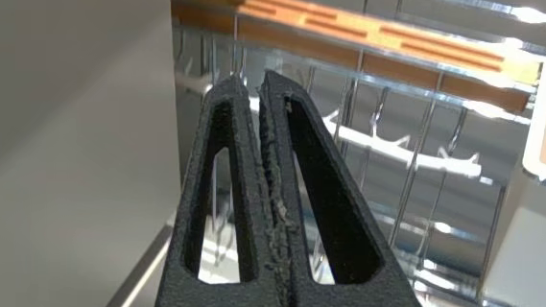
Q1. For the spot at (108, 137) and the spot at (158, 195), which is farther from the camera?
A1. The spot at (158, 195) lies farther out.

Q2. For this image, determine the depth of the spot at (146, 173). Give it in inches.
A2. It's roughly 19.9 inches from the lens.

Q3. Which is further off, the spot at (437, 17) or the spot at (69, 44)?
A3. Farther: the spot at (437, 17)

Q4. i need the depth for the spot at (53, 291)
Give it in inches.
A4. 16.8 inches or so.

